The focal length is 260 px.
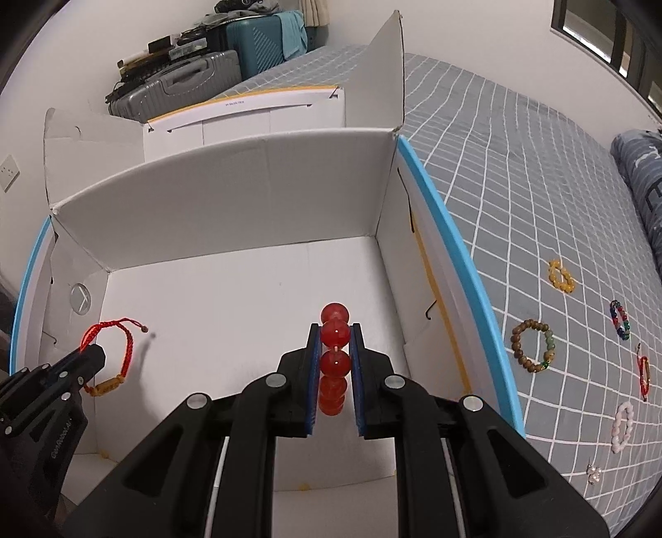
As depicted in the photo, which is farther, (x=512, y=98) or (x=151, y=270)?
(x=512, y=98)

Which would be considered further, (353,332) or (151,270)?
(151,270)

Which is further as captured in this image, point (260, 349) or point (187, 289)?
point (187, 289)

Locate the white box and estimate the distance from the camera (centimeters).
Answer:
[232,186], 17.5 centimeters

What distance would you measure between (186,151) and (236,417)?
166 mm

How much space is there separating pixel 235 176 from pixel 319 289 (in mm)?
118

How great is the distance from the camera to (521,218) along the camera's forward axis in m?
0.306

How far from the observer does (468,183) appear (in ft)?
1.117

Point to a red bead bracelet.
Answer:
(334, 360)

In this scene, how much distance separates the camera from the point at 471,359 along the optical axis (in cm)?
10.3

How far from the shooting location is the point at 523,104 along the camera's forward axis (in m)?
0.616

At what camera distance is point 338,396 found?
0.365 feet

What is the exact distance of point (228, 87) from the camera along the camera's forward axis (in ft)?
2.144

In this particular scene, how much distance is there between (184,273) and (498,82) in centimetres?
120.1

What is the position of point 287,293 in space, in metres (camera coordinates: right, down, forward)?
(-0.045, 0.021, 0.220)

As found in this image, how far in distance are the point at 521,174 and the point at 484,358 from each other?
0.487 m

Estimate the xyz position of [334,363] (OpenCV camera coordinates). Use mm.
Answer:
(-2, 40, 105)

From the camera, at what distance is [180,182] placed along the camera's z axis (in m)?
0.159

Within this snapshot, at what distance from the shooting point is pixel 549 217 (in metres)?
0.319
